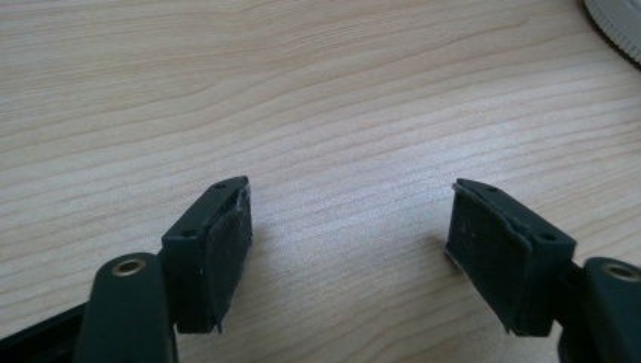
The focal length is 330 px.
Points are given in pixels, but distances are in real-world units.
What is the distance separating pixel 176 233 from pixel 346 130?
0.268 ft

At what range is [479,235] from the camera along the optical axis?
78 millimetres

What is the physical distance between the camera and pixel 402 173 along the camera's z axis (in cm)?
12.0

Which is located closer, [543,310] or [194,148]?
[543,310]

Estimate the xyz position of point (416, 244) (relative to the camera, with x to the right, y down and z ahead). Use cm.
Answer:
(3.1, 2.0, 10.7)

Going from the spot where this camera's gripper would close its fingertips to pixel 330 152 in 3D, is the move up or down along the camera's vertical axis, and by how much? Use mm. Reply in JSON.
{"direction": "up", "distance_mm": 19}

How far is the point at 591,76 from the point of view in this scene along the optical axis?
0.147m

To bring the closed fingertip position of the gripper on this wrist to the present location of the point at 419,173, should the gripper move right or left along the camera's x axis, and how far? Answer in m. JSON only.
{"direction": "right", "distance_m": 0.027}

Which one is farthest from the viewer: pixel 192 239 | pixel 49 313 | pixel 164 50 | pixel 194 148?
pixel 164 50

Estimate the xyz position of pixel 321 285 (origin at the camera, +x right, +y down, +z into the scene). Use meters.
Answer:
(0.000, 0.031, 0.100)

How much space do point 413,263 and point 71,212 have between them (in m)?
0.115

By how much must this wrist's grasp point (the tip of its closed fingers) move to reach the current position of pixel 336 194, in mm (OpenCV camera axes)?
(-4, -3, 2)

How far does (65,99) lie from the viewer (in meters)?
0.136

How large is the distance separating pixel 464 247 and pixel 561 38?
0.140 metres

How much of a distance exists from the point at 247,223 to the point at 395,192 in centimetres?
5.3

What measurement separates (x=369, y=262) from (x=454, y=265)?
0.088 feet

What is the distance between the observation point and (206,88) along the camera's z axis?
0.140 m

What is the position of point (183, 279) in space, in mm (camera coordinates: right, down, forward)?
(-27, 19, 65)

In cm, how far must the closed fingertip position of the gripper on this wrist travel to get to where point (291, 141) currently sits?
3.4

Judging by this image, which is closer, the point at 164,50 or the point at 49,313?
the point at 49,313

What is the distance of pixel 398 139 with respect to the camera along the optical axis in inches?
5.02

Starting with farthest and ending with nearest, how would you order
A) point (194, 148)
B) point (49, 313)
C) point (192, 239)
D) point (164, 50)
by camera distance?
point (164, 50) > point (194, 148) > point (49, 313) > point (192, 239)

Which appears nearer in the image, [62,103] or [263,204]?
[263,204]

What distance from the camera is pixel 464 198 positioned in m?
0.084

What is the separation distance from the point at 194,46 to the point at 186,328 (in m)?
0.132

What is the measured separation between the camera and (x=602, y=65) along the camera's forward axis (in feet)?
0.492

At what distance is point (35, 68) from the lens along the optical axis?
145 mm
